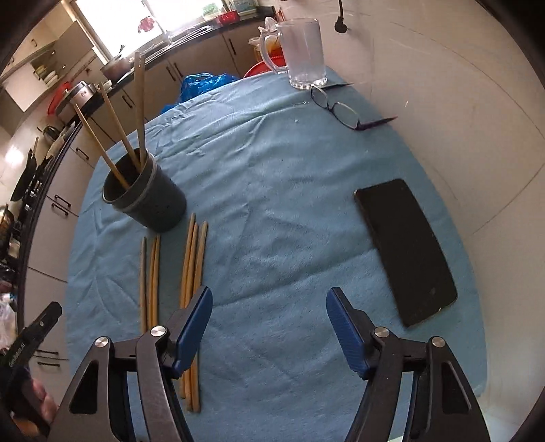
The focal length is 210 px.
Q1. From the camera, how far is point (254, 414)?
1: 3.1 inches
2: 6.2 inches
A1. 2

Q2. Give the depth of the blue-covered worktop near (273, 204) relative to the camera.
1: 9.9 inches
2: 4.6 inches
A2. 1

Q3. camera distance: the phone near (405, 252) less than the dark holder near (149, 201)?
1: Yes
2: No
A3. 1

Q4. depth from camera for point (379, 386)
1: 1.7 inches
2: 1.0 inches
3: 4.9 inches
4: 2.9 inches
A4. 1

Q5. Between point (160, 304) and point (104, 135), what's closest to the camera?
1: point (104, 135)
2: point (160, 304)
A5. 2

Q6. Point (283, 80) — depth?
1: 4.1 inches
2: 14.6 inches
3: 2.2 inches
4: 7.7 inches
A6. 2

Q7. Please report how much more distance separates the camera from point (186, 380) than from point (193, 313).
1: 4.0 inches
2: 2.1 inches
3: 7.5 inches
A7. 1

Q8. I need the actual distance from point (193, 313) to point (186, 380), not the on-screen one.
1: 18.2 inches
2: 11.3 inches
3: 7.0 inches
A8. 3

